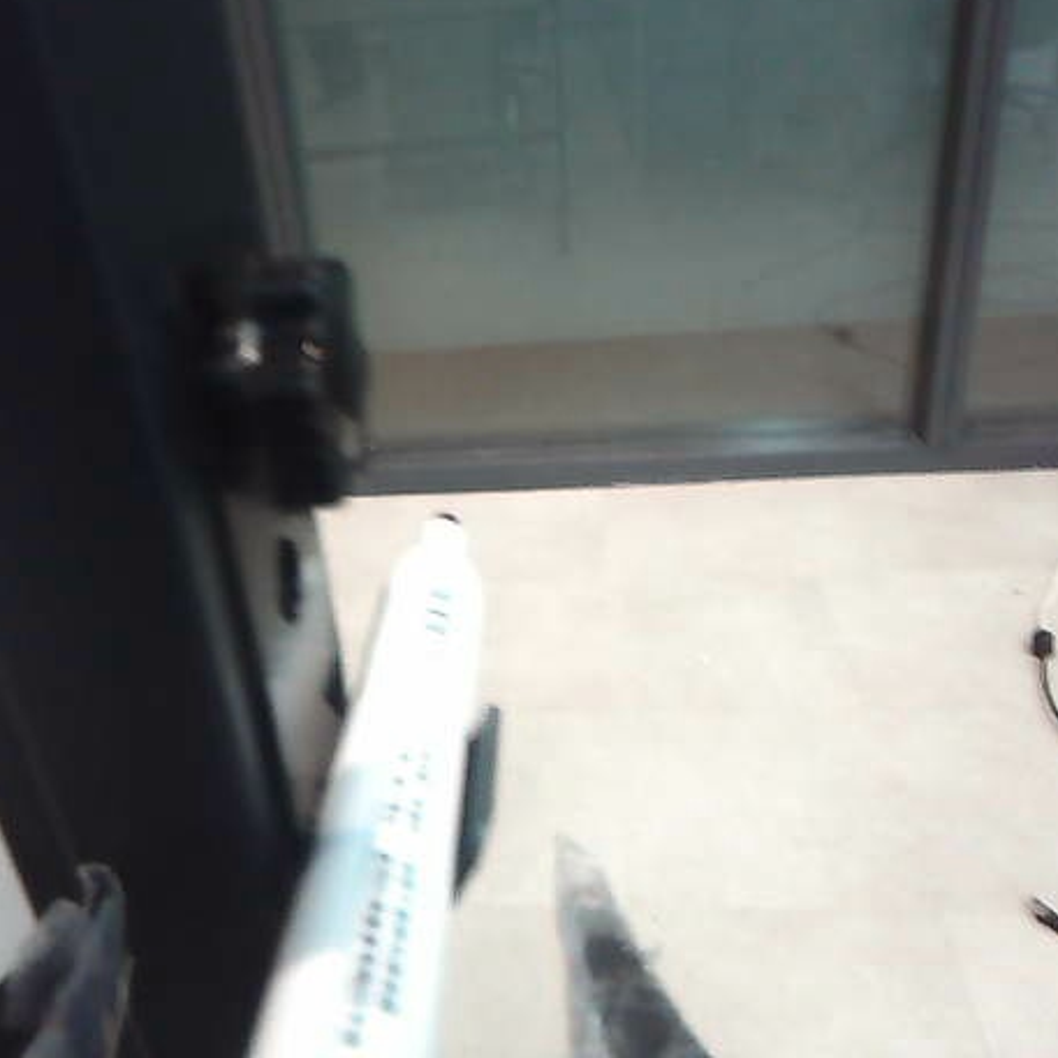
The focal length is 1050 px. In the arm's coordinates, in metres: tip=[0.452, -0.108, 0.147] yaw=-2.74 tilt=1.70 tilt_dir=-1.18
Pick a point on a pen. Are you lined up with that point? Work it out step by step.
Pen: at (406, 755)
Going straight down, the gripper lands at: (340, 908)
Offset right in the picture ≈ 0.005 m
Offset up in the picture ≈ 0.017 m
Picture right, in the arm's axes = (cos(yaw), sin(yaw)) = (cos(-2.74), sin(-2.74)) = (-0.920, -0.391)
Picture up, in the arm's axes = (-sin(yaw), cos(yaw)) = (0.391, -0.920)
Move = offset right × picture right + offset up × picture up = 0.005 × (-0.920, -0.391) + 0.017 × (0.391, -0.920) = (0.002, -0.018) m
Target = tip + move = (0.452, -0.108) + (0.002, -0.018) = (0.454, -0.126) m
Length of the move = √(0.002² + (-0.018)²) = 0.018 m
Lined up (within 0.02 m)? 0.018 < 0.02, so yes
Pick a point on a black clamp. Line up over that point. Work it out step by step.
Black clamp: at (281, 373)
Going straight down, the gripper lands at: (340, 908)
Offset right in the picture ≈ 0.000 m
Offset up in the picture ≈ 0.005 m
Picture right, in the arm's axes = (cos(yaw), sin(yaw)) = (cos(-2.74), sin(-2.74)) = (-0.920, -0.391)
Picture up, in the arm's axes = (-sin(yaw), cos(yaw)) = (0.391, -0.920)
Move = offset right × picture right + offset up × picture up = 0.000 × (-0.920, -0.391) + 0.005 × (0.391, -0.920) = (0.002, -0.005) m
Target = tip + move = (0.452, -0.108) + (0.002, -0.005) = (0.454, -0.113) m
Length of the move = √(0.002² + (-0.005)²) = 0.005 m
Lined up to begin with (within 0.02 m)? 0.005 < 0.02, so yes
